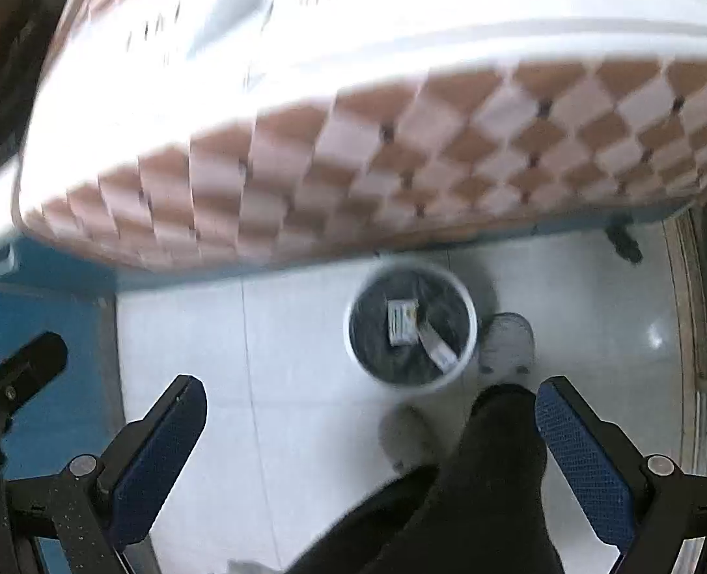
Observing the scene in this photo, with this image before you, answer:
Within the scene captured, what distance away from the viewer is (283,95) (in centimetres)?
24.7

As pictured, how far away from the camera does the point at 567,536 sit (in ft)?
2.580

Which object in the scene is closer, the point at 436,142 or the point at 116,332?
the point at 436,142

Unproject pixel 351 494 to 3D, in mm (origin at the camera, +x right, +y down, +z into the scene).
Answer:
(-9, 561, 983)

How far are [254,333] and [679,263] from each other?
116.5 cm

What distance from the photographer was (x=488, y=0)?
0.206 m

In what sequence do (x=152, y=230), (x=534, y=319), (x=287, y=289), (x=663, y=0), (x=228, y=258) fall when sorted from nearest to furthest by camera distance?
(x=663, y=0) → (x=152, y=230) → (x=228, y=258) → (x=534, y=319) → (x=287, y=289)

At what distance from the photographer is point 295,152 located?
303 mm

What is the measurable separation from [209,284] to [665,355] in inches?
50.43

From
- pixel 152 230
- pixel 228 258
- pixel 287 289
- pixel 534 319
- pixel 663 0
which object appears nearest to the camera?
pixel 663 0

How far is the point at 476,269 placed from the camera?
93.8 cm

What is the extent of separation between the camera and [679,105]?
0.708 feet

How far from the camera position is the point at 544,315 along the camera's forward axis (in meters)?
0.878

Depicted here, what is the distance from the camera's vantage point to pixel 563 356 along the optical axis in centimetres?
85.4

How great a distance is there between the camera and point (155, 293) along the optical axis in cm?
124.5

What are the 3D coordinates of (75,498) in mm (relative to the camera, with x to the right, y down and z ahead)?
(-56, 43, 58)

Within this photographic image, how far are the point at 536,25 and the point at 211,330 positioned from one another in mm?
1148

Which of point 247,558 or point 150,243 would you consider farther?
point 247,558

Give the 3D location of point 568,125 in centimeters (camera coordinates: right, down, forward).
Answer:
(17.0, -12.7, 26.8)

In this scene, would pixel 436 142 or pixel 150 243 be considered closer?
pixel 436 142

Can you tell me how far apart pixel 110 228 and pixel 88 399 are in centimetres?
102.4

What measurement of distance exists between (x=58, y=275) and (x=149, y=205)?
2.079ft

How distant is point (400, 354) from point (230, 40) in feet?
2.470
